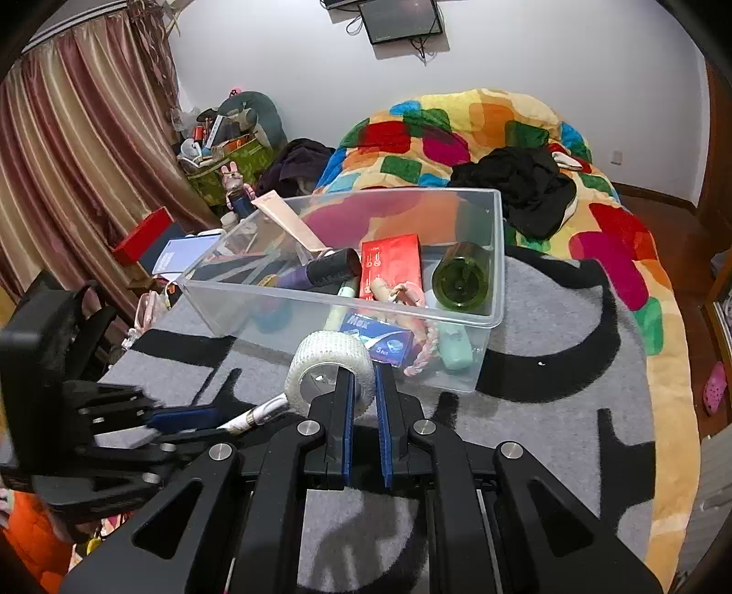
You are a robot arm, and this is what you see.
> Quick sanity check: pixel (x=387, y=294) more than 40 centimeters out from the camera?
no
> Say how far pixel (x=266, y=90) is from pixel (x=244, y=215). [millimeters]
My estimate is 1095 millimeters.
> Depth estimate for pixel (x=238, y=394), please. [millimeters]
It's about 206 millimeters away.
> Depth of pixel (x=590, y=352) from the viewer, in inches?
Its depth is about 6.1 inches.
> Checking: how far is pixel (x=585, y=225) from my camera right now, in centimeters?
It's about 39.6 centimeters away.
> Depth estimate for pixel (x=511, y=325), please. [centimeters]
That's 19.6 centimeters.
